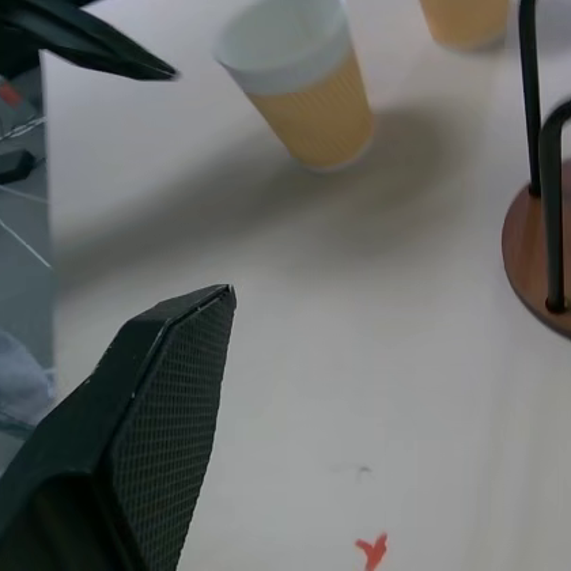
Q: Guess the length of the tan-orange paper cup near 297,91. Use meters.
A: ~0.104 m
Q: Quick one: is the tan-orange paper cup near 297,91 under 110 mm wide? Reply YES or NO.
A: YES
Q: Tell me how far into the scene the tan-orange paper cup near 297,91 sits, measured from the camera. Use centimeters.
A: ~28.1 cm
